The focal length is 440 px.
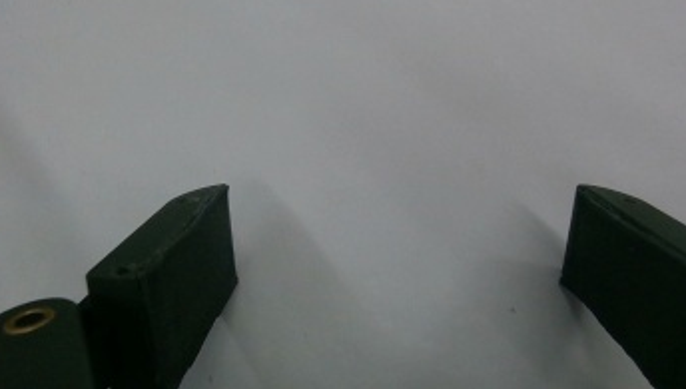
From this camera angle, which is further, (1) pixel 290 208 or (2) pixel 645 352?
(1) pixel 290 208

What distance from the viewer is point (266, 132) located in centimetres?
12.2

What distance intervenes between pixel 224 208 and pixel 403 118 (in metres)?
0.060

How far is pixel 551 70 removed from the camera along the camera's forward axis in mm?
128

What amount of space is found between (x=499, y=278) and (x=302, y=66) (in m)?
0.083

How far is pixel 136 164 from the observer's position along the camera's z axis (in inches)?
4.71

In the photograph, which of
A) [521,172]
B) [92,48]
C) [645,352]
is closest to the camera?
[645,352]

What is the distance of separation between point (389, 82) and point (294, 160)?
0.038m

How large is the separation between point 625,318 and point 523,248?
0.107 feet

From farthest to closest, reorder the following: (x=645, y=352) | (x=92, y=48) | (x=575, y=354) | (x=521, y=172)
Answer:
(x=92, y=48) > (x=521, y=172) > (x=575, y=354) > (x=645, y=352)

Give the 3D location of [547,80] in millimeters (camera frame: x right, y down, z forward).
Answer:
(61, -34, 126)

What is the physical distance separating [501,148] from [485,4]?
5.8 centimetres

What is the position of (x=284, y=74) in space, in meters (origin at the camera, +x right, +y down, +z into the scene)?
(-0.018, -0.036, 0.132)

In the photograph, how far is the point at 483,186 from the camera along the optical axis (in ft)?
0.365

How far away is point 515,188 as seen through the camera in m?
0.110

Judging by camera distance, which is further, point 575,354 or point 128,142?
point 128,142

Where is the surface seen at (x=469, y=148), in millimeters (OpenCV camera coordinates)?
(35, -13, 117)

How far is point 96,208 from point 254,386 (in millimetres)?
61

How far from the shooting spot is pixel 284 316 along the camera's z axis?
0.099m

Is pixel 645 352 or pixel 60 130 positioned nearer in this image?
pixel 645 352

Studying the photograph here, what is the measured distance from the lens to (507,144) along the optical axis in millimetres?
117

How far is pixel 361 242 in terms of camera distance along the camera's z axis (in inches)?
4.18

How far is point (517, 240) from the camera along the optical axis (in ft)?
0.342
